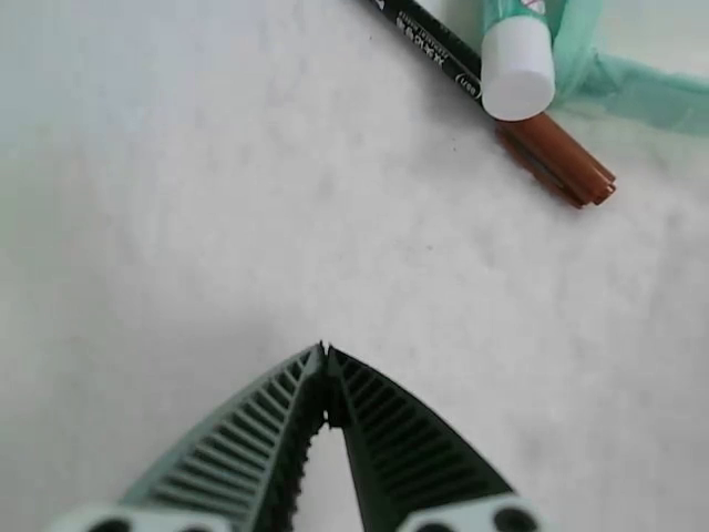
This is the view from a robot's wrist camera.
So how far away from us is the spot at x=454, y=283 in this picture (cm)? 17 centimeters
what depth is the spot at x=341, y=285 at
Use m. 0.17 meters
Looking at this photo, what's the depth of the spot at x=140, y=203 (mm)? 183 millimeters
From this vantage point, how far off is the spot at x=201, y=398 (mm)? 163 millimeters
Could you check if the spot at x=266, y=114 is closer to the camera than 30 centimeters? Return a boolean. true
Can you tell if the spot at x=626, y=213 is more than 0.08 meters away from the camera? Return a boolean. true
